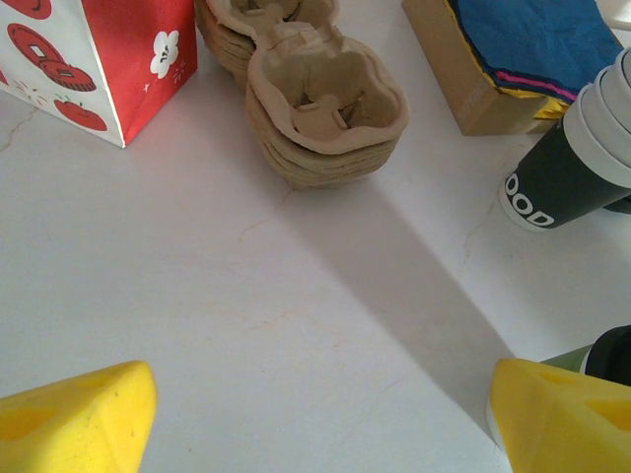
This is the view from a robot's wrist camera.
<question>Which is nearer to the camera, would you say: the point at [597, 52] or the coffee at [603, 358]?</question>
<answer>coffee at [603, 358]</answer>
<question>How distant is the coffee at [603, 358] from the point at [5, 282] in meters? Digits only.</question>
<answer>0.344</answer>
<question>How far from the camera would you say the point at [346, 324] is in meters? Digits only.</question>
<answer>0.281</answer>
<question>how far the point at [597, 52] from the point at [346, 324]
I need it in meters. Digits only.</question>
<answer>0.390</answer>
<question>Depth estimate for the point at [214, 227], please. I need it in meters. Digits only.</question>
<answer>0.290</answer>
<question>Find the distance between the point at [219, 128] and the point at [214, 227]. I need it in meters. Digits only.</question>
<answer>0.094</answer>
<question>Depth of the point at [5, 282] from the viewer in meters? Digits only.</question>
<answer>0.243</answer>
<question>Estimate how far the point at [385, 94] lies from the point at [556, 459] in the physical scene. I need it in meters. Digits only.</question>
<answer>0.256</answer>
